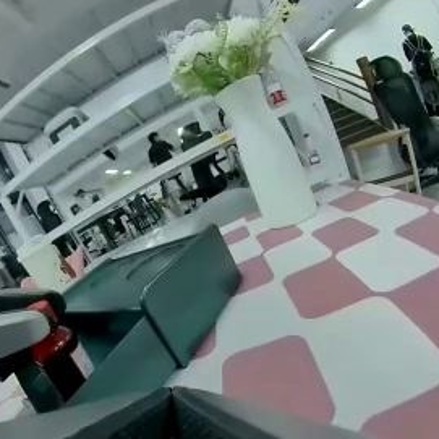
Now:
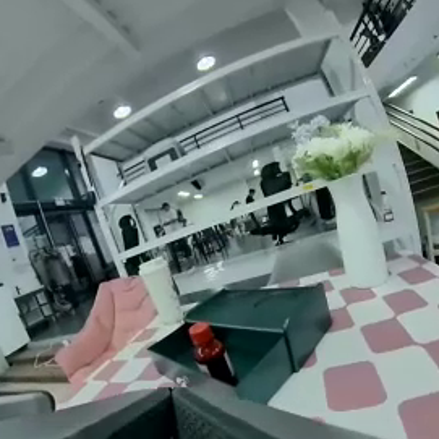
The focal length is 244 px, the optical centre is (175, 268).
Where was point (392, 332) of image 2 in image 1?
[331, 279]
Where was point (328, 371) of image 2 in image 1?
[232, 359]
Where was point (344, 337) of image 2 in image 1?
[259, 298]
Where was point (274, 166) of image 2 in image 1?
[194, 126]
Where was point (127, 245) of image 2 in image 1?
[45, 232]
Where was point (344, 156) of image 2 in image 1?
[228, 53]
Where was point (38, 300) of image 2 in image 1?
out of view
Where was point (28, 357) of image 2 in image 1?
out of view
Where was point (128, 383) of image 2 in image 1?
[4, 401]
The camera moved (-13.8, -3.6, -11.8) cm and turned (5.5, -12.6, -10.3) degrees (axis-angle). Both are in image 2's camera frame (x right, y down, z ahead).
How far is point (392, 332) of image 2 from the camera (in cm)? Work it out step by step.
Same point in image 1: (331, 279)
Lens distortion: too large to triangulate
Estimated depth ≈ 28.8 cm
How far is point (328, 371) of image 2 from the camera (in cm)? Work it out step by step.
Same point in image 1: (232, 359)
Lens distortion: too large to triangulate
Estimated depth ≈ 28.9 cm
